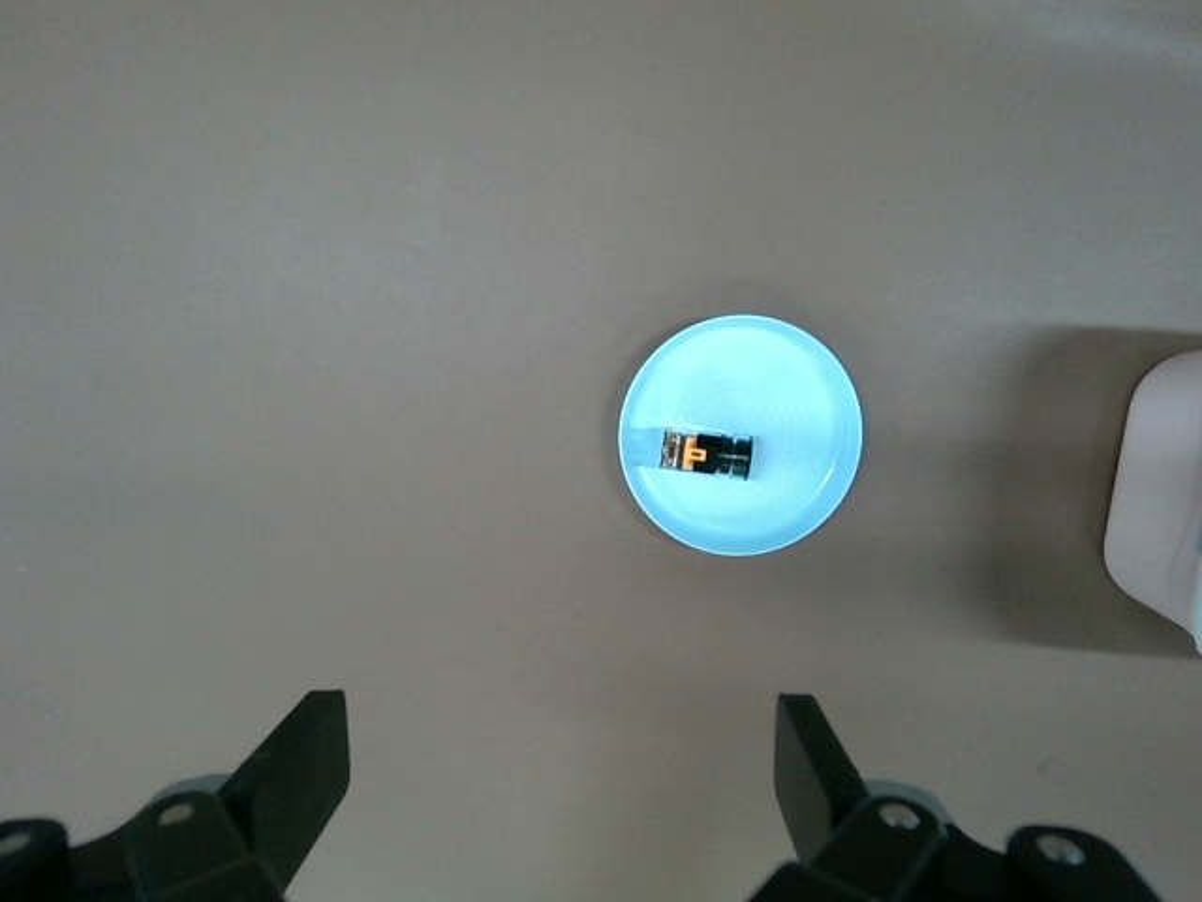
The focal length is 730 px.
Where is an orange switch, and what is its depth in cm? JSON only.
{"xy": [710, 451], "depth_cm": 54.2}
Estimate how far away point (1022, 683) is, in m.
0.601
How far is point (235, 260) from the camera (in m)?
0.570
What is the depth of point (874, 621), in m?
0.597
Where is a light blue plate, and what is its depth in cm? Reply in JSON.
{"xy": [789, 406], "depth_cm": 57.0}
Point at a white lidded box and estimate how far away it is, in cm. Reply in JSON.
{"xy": [1161, 489], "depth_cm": 50.1}
